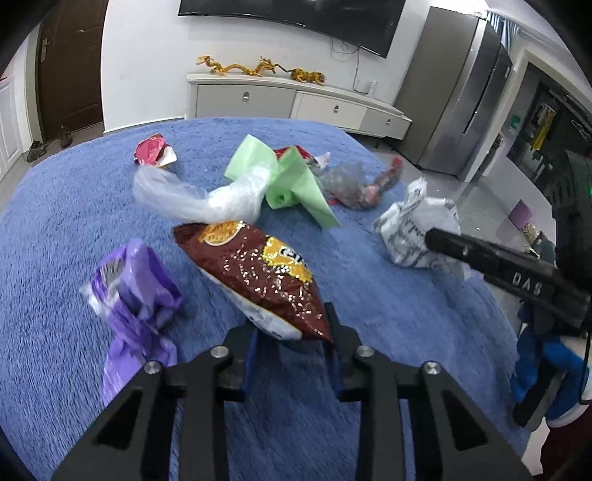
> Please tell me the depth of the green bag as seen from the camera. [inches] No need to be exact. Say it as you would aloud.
Seven inches
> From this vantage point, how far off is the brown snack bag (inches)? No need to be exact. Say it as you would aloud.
Four inches
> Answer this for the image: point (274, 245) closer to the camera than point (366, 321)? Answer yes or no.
Yes
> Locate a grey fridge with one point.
(451, 107)
